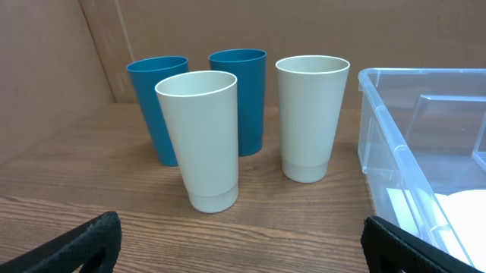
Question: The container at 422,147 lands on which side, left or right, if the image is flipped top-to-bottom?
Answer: right

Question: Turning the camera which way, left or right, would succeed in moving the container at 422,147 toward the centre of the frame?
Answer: right

